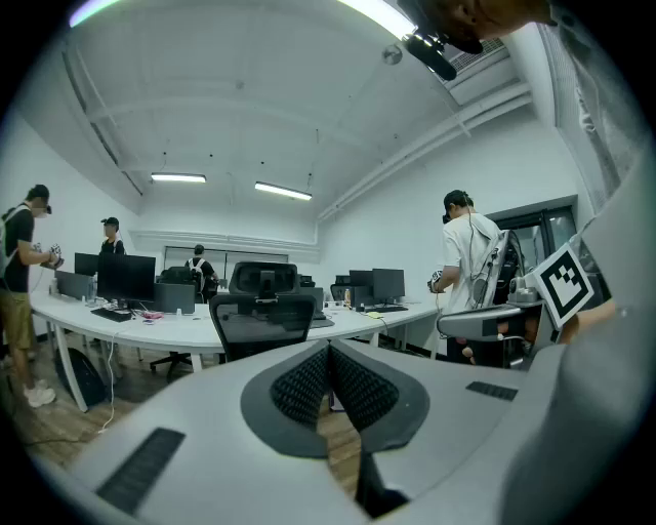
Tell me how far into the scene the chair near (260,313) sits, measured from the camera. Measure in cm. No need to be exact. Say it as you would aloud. Sixty-seven centimetres
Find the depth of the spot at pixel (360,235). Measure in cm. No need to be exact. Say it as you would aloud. Three hundred thirty centimetres
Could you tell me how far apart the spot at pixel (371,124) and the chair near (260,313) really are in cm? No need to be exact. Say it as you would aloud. Two hundred ninety-four centimetres
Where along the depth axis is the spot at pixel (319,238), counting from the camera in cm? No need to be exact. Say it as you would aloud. Four hundred seventy-one centimetres
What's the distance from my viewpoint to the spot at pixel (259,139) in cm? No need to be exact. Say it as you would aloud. Two hundred twenty-three centimetres
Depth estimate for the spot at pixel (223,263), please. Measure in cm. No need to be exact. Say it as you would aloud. Three hundred eighty-seven centimetres
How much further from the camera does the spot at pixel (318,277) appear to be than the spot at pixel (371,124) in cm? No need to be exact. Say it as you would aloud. Two hundred eighty-five centimetres
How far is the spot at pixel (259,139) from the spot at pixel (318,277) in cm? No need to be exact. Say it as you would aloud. Three hundred eighty-one centimetres
